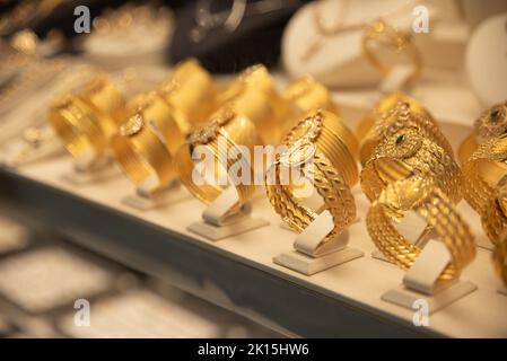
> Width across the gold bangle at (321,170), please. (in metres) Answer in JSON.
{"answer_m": 0.054}
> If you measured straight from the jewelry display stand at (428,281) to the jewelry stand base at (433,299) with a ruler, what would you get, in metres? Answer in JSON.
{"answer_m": 0.011}
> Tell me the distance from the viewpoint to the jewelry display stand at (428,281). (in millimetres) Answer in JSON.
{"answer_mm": 675}
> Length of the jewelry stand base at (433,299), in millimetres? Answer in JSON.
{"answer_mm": 54}
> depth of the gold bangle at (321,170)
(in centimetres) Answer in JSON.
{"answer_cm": 72.1}
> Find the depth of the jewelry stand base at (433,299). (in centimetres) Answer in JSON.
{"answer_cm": 67.8}
